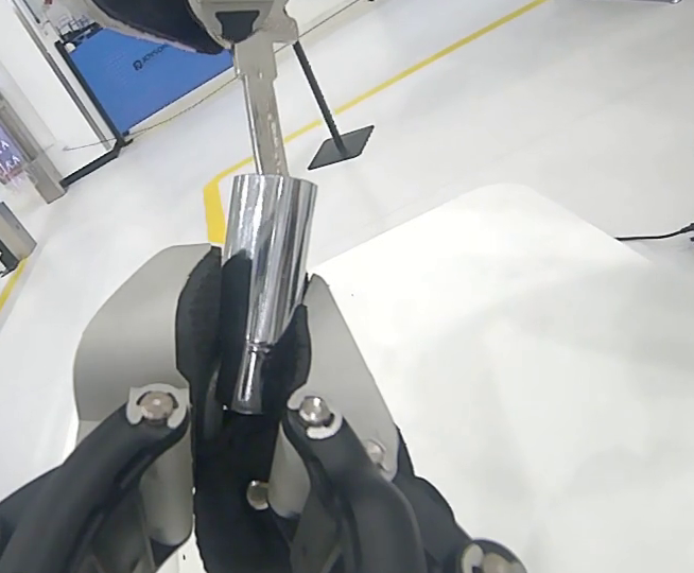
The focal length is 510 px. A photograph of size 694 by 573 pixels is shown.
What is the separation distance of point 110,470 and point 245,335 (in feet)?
0.133

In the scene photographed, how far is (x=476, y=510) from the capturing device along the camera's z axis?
35.7 cm

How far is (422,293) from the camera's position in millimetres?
541

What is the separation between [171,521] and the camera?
0.089 m

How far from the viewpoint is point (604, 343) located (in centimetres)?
42.9

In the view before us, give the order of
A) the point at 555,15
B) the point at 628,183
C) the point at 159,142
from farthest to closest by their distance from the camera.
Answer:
the point at 159,142 > the point at 555,15 > the point at 628,183

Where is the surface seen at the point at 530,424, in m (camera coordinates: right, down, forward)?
(0.125, 0.097, 0.395)

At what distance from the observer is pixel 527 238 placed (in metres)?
0.548

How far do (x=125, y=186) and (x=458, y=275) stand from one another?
379.0 centimetres

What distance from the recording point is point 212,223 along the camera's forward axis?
2.518 meters

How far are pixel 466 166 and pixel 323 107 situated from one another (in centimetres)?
81.9

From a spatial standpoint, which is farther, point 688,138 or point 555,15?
point 555,15

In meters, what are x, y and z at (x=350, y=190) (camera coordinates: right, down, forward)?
(0.014, -0.408, 2.248)

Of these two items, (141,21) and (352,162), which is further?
(352,162)

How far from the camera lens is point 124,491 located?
73 mm

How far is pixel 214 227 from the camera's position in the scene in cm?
246.8

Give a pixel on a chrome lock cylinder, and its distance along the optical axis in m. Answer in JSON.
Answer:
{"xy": [270, 276], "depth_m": 0.108}

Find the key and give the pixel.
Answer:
(265, 118)

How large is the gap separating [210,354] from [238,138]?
3534 mm
